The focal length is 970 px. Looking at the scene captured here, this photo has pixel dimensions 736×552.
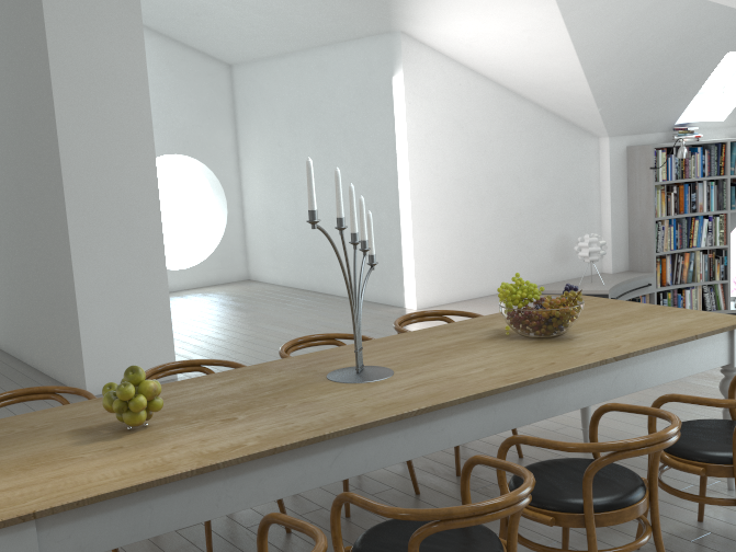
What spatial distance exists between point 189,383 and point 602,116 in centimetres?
714

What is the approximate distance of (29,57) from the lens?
22.4ft

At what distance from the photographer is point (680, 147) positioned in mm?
10184

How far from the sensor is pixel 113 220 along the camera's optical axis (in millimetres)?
6844

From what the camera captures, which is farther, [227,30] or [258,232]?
[258,232]

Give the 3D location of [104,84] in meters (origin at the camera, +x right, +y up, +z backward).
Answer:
(-1.84, 1.34, -6.73)

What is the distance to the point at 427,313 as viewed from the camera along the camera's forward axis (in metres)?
5.40

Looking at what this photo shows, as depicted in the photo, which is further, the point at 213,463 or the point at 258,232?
the point at 258,232

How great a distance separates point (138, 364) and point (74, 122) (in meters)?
1.79

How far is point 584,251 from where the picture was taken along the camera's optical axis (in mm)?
10026

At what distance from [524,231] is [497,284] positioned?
639 mm

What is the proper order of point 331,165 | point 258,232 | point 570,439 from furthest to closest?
point 258,232 → point 331,165 → point 570,439

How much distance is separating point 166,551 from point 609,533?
74.4 inches

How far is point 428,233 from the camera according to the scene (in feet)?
30.7

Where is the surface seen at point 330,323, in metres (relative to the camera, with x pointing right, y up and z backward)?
(-0.35, -0.44, -8.95)

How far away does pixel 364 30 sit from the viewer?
9.22m

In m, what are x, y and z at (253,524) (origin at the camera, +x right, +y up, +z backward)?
(-0.52, -1.14, -4.41)

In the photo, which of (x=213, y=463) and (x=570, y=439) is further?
(x=570, y=439)

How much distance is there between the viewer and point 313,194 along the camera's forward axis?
325 cm

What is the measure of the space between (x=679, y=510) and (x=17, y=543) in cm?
291

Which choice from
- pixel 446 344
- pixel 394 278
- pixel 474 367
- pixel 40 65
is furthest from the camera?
pixel 394 278

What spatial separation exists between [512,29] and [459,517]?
6331 mm

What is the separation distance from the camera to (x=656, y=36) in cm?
873
